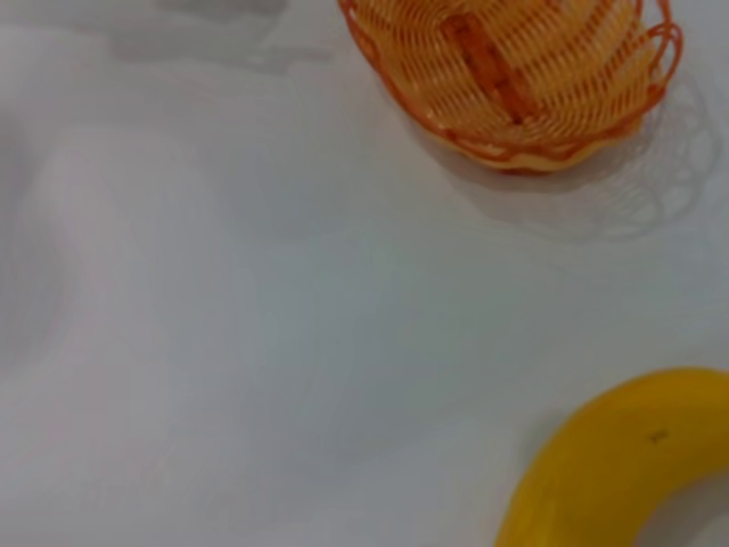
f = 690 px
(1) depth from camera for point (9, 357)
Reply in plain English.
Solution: 0.291 m.
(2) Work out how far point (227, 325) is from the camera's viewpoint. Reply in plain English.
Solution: About 0.284 m from the camera.
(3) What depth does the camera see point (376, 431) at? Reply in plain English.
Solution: Somewhere near 0.251 m.
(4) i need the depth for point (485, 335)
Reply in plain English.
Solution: It's roughly 0.265 m from the lens.
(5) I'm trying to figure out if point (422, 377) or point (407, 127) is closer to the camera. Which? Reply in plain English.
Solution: Point (422, 377) is closer.
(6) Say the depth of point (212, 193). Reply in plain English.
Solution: Depth: 0.322 m.
